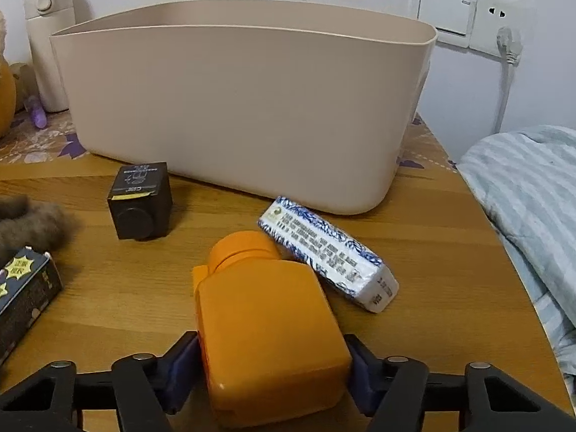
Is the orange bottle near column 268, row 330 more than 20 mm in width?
yes
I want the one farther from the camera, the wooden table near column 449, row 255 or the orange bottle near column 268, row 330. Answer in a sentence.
Looking at the wooden table near column 449, row 255 and the orange bottle near column 268, row 330, the one further back is the wooden table.
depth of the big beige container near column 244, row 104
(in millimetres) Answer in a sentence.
Seen from the camera, the big beige container near column 244, row 104 lies at a depth of 199 mm.
